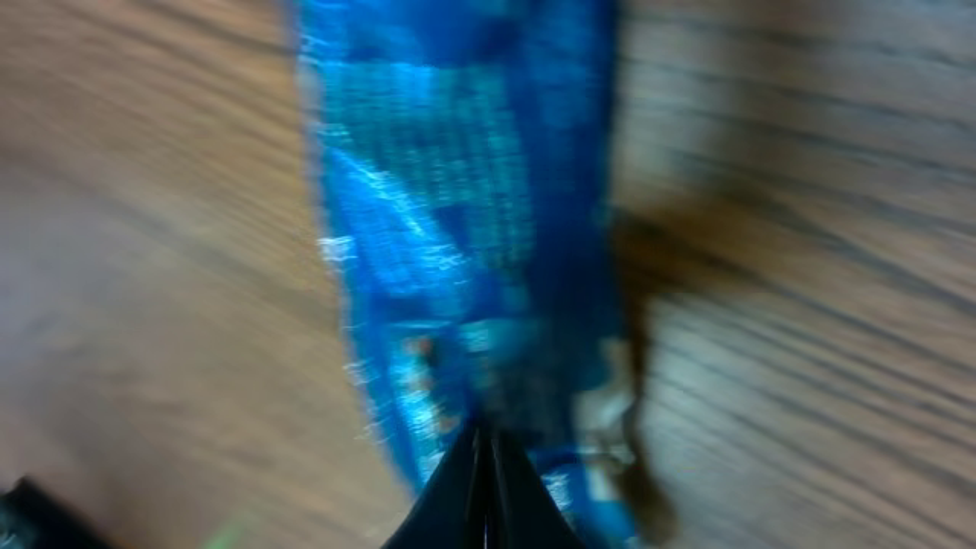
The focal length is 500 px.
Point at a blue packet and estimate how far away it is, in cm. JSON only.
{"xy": [459, 86], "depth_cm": 8.3}
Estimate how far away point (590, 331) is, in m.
0.098
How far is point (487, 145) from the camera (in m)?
0.085
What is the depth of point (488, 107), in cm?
8.4
